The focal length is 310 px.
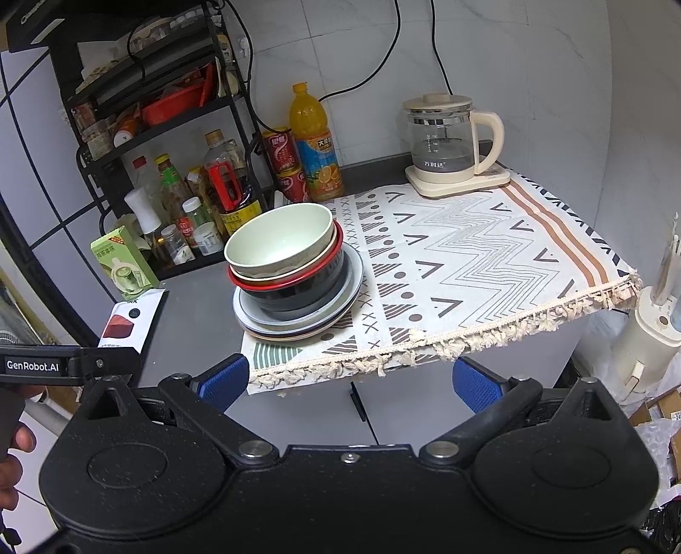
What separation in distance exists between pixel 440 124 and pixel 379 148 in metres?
0.222

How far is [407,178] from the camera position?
2.336 ft

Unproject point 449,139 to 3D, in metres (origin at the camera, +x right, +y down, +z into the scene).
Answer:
(0.199, -0.281, 0.567)

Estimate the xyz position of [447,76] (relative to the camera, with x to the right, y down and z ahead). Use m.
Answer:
(0.241, -0.501, 0.635)

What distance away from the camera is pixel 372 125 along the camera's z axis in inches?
27.71

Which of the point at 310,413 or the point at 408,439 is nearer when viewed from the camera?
the point at 310,413

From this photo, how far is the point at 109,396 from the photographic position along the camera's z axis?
0.068 meters

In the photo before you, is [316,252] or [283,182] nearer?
[316,252]

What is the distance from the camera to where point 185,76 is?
486 millimetres

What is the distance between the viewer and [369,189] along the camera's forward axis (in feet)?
2.373

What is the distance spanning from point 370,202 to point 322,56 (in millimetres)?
361

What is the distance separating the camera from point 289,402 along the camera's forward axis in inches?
19.40

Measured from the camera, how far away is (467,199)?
23.64 inches

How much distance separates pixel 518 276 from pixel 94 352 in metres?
0.498

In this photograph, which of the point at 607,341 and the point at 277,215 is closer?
the point at 277,215

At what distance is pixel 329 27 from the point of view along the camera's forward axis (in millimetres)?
535

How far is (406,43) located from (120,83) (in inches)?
26.15

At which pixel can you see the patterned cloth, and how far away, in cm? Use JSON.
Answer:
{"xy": [490, 256], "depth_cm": 47.1}
